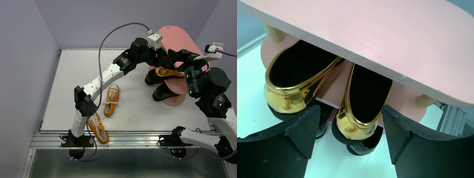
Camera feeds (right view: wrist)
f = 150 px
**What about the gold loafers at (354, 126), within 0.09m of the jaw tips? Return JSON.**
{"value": true}

